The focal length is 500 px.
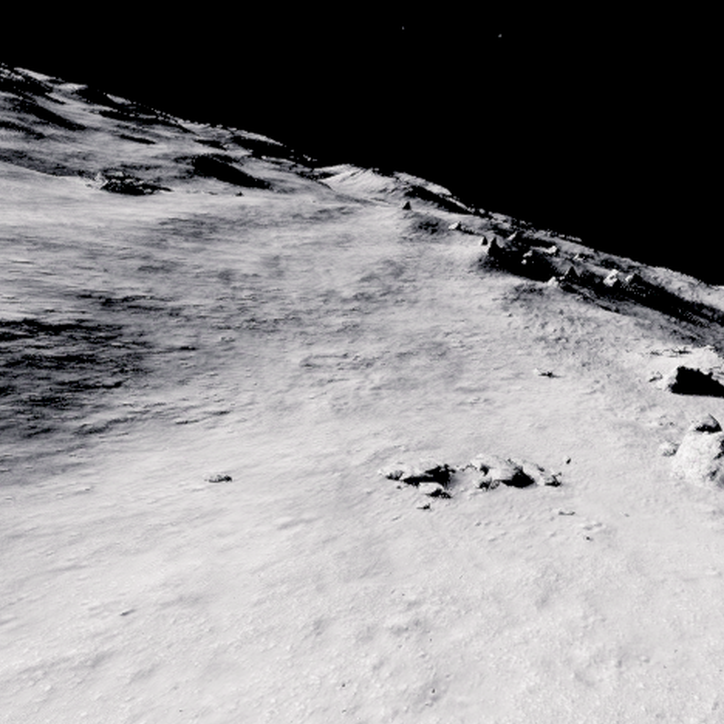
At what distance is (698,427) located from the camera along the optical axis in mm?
19757

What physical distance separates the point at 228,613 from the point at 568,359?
141ft

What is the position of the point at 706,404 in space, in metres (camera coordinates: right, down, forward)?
(26.15, 3.25, 34.88)

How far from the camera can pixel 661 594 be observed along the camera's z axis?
1081cm

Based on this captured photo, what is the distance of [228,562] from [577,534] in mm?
10157

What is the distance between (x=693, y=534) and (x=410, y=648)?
1023 cm

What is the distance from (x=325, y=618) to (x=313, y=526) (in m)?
4.48

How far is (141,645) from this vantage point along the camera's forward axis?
1000cm

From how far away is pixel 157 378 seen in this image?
2925cm

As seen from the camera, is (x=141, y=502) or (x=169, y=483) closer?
(x=141, y=502)

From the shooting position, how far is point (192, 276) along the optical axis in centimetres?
5531

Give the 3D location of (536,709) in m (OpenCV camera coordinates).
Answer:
(3.01, 6.00, 7.74)

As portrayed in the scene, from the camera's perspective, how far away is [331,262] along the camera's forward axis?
77.6 metres

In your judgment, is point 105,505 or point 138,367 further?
point 138,367

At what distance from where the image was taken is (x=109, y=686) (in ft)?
29.5

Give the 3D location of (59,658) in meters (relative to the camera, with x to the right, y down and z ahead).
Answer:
(-5.80, 5.77, 9.71)

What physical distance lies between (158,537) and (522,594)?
1017 centimetres

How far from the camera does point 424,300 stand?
208 ft

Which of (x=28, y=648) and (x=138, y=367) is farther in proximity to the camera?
(x=138, y=367)

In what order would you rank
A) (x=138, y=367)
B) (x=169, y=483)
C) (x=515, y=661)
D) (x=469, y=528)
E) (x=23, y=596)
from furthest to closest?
(x=138, y=367) > (x=169, y=483) > (x=469, y=528) > (x=23, y=596) > (x=515, y=661)

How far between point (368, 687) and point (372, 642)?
1.20m

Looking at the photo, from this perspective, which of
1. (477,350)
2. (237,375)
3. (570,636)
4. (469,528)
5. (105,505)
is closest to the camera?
(570,636)

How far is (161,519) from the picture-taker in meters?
15.5
